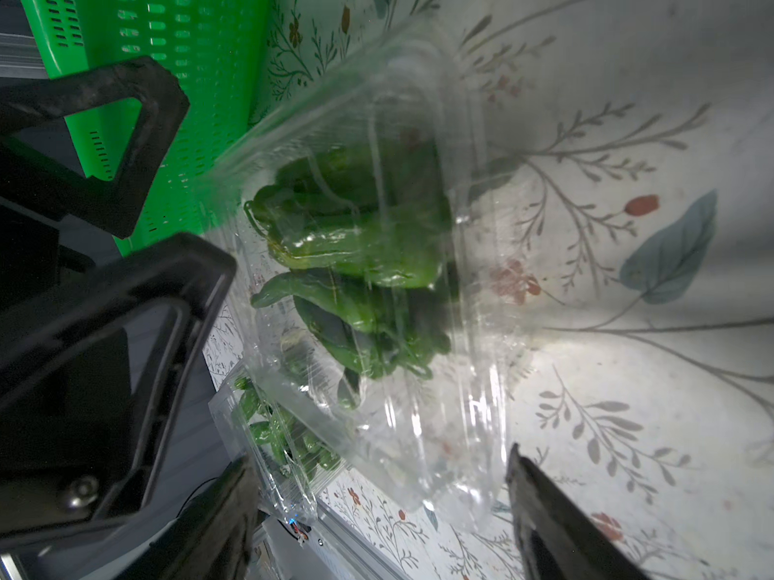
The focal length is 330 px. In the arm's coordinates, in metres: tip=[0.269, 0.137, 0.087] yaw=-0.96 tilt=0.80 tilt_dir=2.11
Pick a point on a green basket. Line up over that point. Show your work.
Green basket: pixel (203, 37)
Spot straight below the gripper: (520, 354)
Gap right in the image ≈ -0.188 m
Gap up in the image ≈ 0.131 m
Image right, in the arm's axes = (cos(yaw), sin(yaw)) = (cos(-0.96), sin(-0.96)) = (0.574, -0.819)
Image up, in the arm's axes = (-sin(yaw), cos(yaw)) = (0.819, 0.574)
Move = gap right * image right + gap up * image up = -0.188 * (0.574, -0.819) + 0.131 * (0.819, 0.574) = (-0.001, 0.229) m
Target = tip + move = (0.269, 0.137) + (-0.001, 0.229) = (0.268, 0.366) m
Length of the move = sqrt((-0.001)^2 + 0.229^2) = 0.229 m
Lined up already (within 0.02 m)? 0.229 >= 0.02, so no
